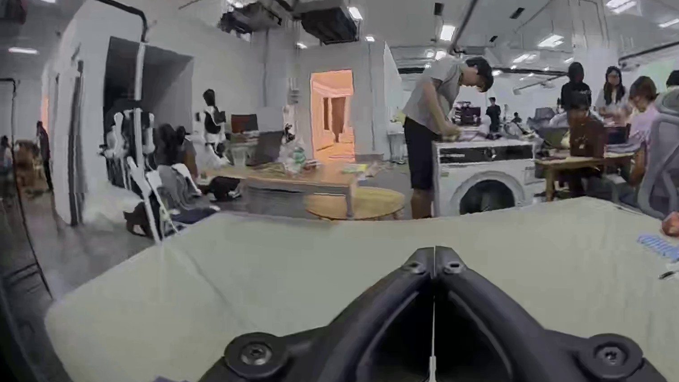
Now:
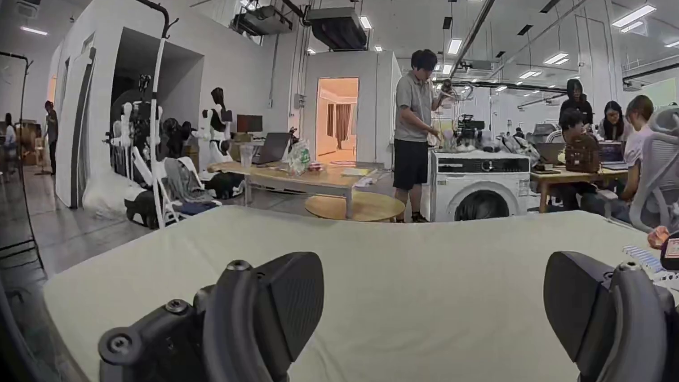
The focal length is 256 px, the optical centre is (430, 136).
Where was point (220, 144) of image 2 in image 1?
[216, 146]
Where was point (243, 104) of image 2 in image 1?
[236, 104]
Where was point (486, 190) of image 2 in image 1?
[491, 179]
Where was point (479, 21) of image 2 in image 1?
[471, 6]
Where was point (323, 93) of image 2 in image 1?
[317, 87]
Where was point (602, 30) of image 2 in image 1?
[595, 11]
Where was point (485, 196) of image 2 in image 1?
[489, 185]
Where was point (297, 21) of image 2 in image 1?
[286, 16]
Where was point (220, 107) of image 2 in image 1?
[213, 109]
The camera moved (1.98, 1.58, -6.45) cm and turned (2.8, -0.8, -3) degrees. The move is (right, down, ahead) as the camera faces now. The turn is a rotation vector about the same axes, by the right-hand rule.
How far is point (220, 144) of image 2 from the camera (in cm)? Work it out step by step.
Same point in image 1: (216, 146)
Lens distortion: too large to triangulate
Depth ≈ 280.2 cm
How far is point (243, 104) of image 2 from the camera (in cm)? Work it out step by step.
Same point in image 1: (236, 104)
Lens distortion: too large to triangulate
Depth ≈ 450.8 cm
